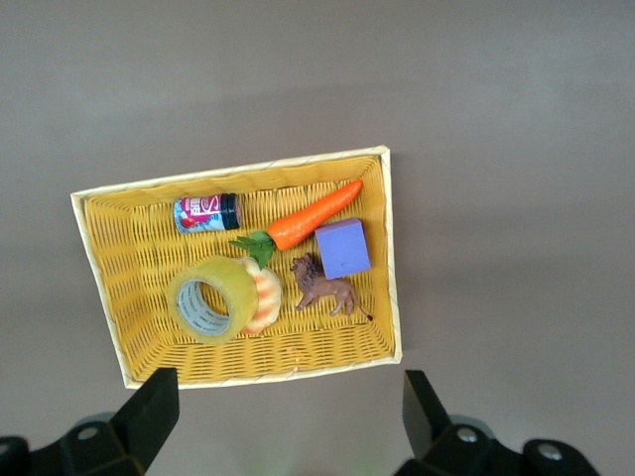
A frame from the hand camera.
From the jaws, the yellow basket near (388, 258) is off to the right as seen in the photo.
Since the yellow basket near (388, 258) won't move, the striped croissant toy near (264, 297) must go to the right in the image to meet it.
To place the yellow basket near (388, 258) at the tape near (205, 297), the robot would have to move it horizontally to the left in the image.
